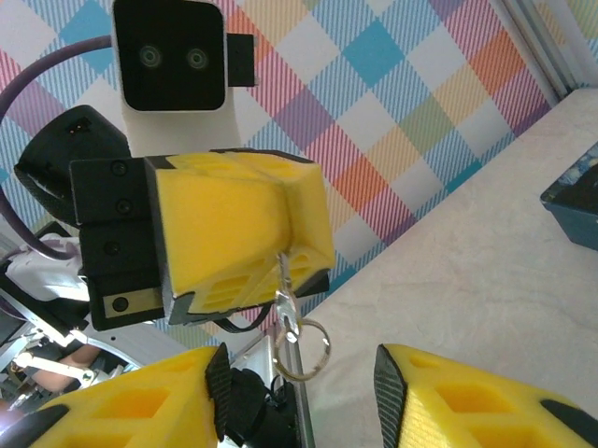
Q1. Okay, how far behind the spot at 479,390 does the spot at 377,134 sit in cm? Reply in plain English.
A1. 65.9 cm, approximately.

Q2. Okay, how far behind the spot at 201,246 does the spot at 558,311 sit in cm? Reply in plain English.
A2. 30.9 cm, approximately.

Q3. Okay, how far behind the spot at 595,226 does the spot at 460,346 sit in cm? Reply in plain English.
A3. 7.6 cm, approximately.

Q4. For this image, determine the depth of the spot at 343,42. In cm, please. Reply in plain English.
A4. It's 66.5 cm away.

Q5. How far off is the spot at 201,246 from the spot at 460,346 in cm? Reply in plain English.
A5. Around 45.5 cm.

